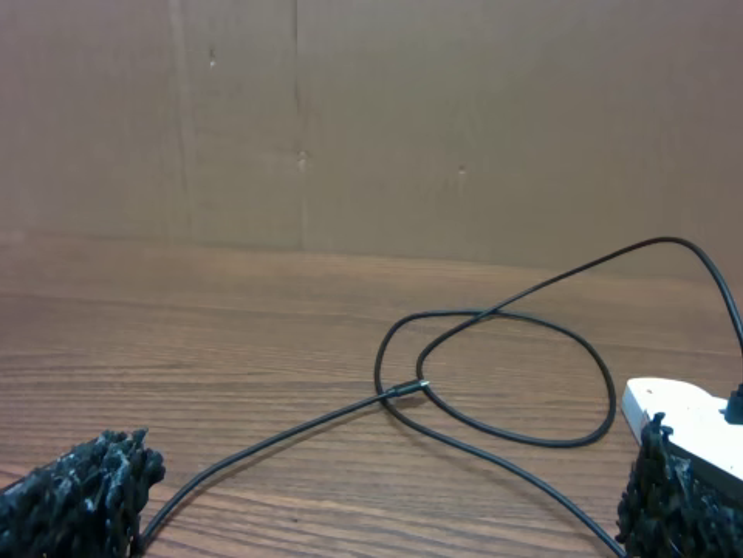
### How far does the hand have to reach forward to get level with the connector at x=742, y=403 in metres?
approx. 0.158 m

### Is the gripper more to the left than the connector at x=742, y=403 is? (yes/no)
yes

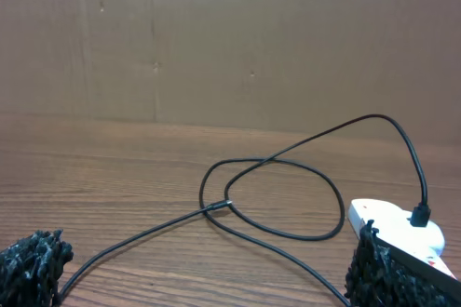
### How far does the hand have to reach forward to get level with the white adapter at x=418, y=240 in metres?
approx. 0.144 m

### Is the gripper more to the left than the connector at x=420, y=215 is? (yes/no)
yes

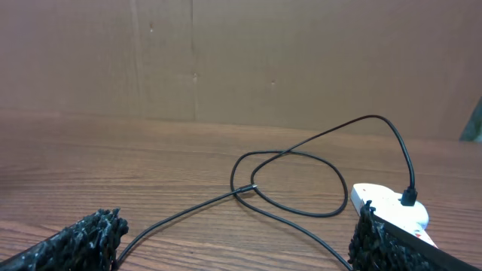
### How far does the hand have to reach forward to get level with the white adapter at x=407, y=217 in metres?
approx. 0.144 m

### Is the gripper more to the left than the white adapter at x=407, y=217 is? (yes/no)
yes

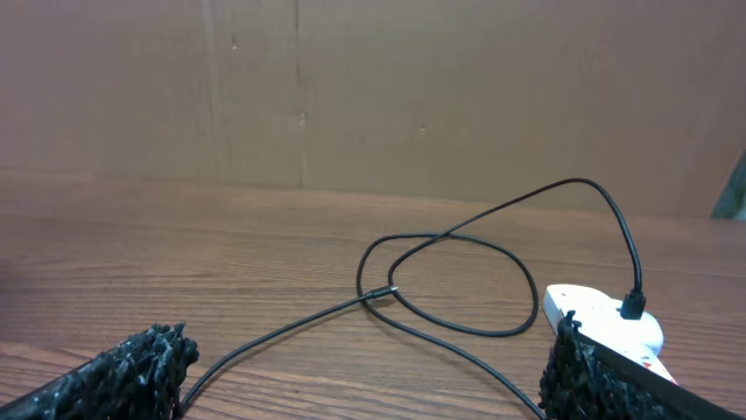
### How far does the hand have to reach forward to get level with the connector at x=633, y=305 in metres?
approx. 0.158 m

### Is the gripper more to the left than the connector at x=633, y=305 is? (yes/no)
yes

